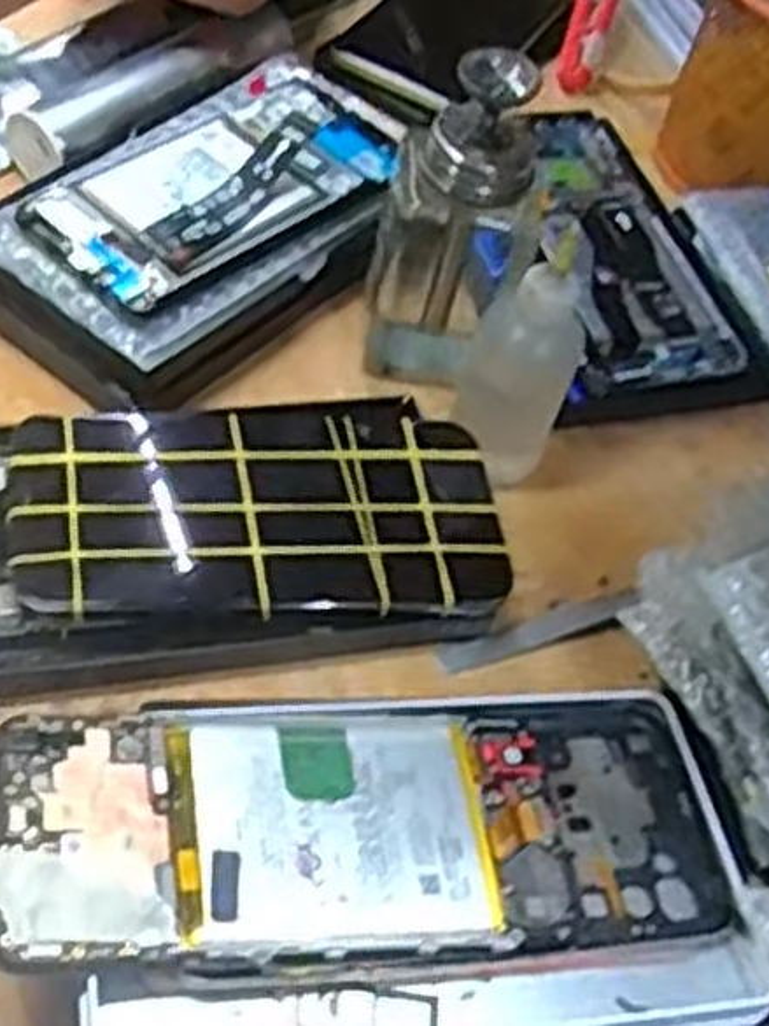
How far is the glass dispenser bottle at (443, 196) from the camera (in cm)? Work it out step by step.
Edges: (502, 47), (423, 383)
Actual size ≈ 12.7 cm
Size in the image = √((502 − 423)² + (383 − 47)²) = 345 px
Focal length ≈ 1310 px
Distance from the camera = focal length × actual size / size in the image = 1310 × 12.7 / 345 = 48.2 cm
